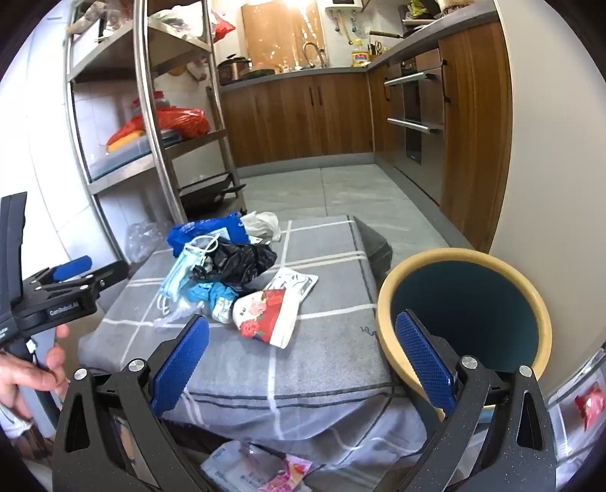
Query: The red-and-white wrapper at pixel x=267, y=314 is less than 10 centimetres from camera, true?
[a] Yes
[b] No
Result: b
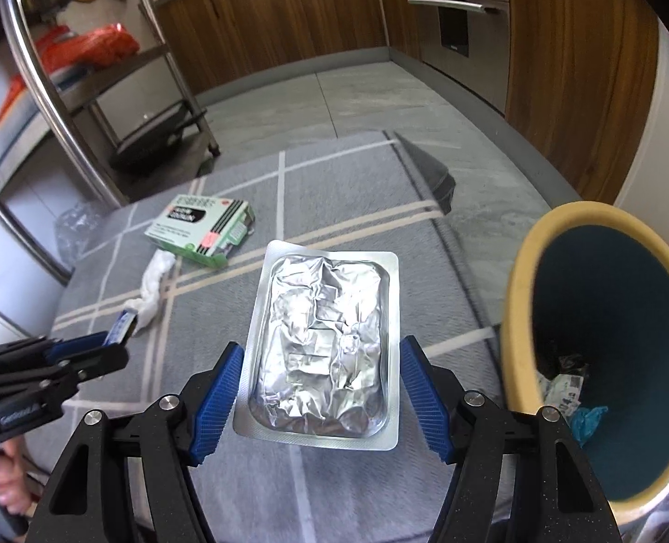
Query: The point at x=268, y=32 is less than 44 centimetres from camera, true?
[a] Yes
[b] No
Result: b
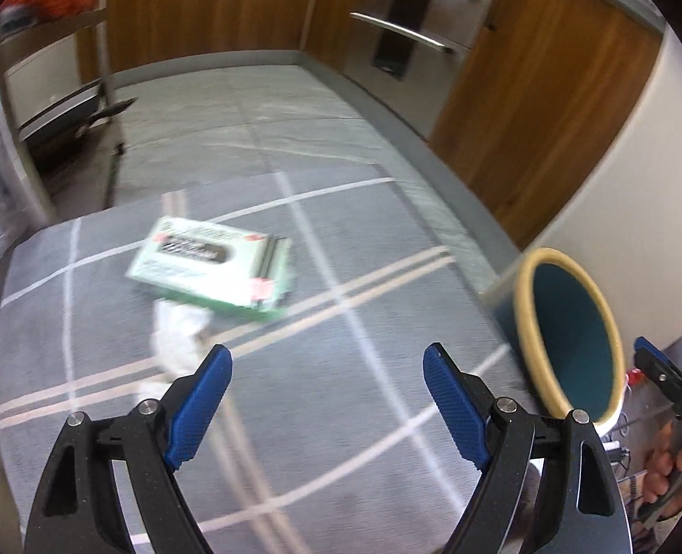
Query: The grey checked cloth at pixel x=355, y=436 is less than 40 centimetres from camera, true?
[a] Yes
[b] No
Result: a
